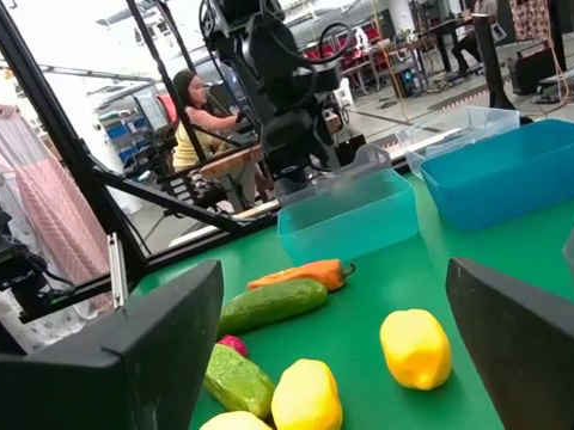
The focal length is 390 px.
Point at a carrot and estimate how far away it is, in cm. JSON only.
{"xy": [323, 270], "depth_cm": 47.9}
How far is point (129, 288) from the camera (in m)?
0.858
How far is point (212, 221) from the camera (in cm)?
88.4
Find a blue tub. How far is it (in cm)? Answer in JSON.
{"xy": [533, 167], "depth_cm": 46.4}
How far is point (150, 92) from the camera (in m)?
4.576
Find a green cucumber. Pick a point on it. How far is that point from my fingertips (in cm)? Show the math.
Where the fingertips would meet: at (331, 283), depth ≈ 10.9 cm
Green cucumber: at (270, 303), depth ≈ 45.2 cm
Ahead = object depth - fingertip depth = 45.2 - 10.9 = 34.3 cm
Right of the fingertips ≈ -3.6 cm
Down from the fingertips ≈ 8.2 cm
Straight-line distance = sqrt(ahead^2 + right^2 + down^2) = sqrt(34.3^2 + (-3.6)^2 + 8.2^2) = 35.4 cm
